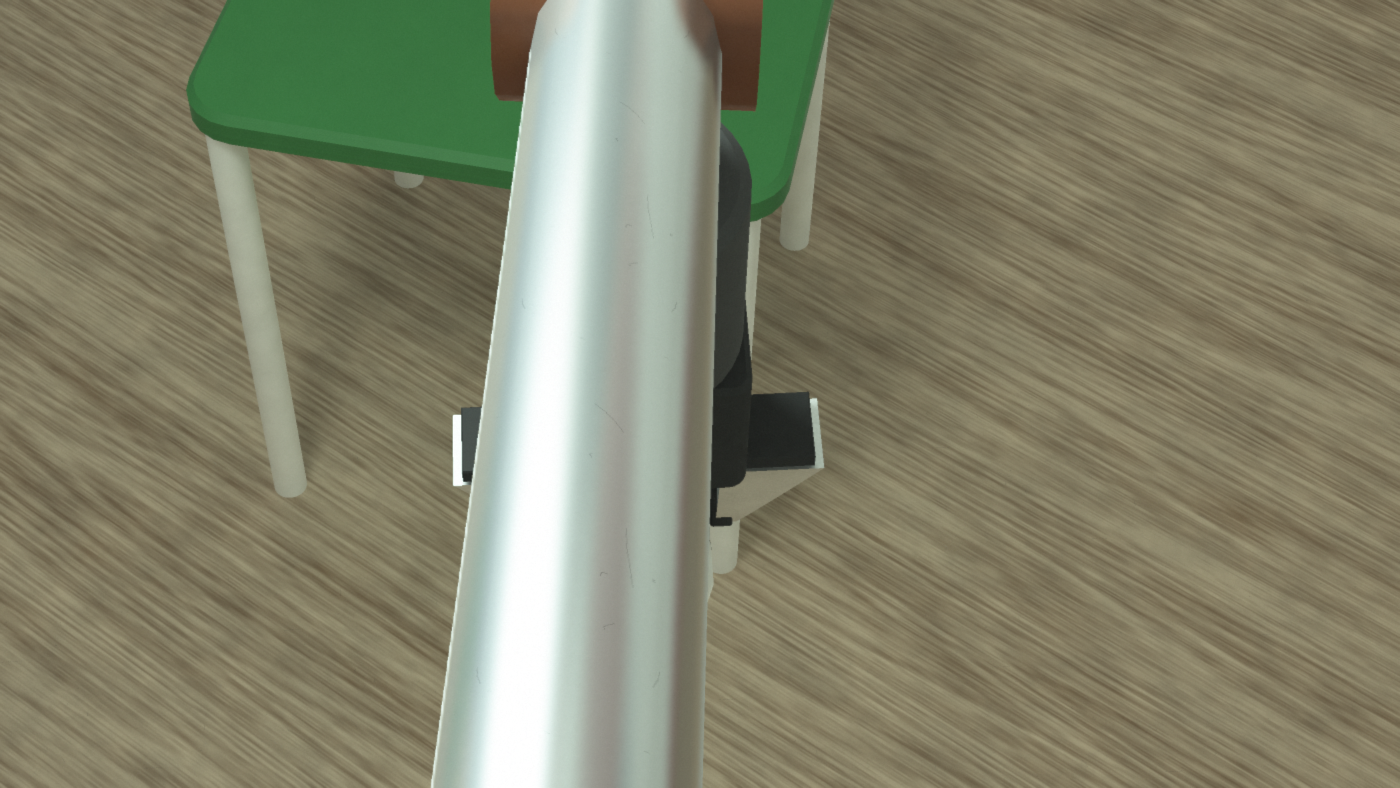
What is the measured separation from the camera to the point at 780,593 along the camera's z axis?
1917 mm

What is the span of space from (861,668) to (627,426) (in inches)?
60.14

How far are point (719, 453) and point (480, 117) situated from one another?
1014 millimetres

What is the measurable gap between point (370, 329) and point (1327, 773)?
36.33 inches

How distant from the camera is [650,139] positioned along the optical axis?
1.393 feet

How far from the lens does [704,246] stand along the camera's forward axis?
416 mm

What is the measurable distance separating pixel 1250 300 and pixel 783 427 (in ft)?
5.12

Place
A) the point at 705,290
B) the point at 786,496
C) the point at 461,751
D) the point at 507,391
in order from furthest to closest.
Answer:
1. the point at 786,496
2. the point at 705,290
3. the point at 507,391
4. the point at 461,751

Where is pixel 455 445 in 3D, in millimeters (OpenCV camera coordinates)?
(-72, 15, 665)

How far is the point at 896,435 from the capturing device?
202.7cm

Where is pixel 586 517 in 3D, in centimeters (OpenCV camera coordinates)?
(-1.8, 1.9, 35.1)

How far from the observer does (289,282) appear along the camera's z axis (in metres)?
2.12

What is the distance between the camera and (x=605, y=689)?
32.7 cm

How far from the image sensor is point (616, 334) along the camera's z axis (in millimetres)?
383

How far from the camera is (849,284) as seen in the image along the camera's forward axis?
7.016 ft

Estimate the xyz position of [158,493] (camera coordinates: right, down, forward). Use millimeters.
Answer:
(-468, 86, 1964)

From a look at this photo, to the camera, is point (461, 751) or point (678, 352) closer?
point (461, 751)

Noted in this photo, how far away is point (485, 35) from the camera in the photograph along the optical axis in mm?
1665

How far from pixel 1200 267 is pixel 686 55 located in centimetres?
178.1

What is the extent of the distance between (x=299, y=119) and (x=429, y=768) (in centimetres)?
53.3

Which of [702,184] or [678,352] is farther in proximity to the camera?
[702,184]

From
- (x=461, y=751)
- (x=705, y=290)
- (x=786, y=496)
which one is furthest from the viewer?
(x=786, y=496)

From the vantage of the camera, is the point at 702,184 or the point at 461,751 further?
the point at 702,184
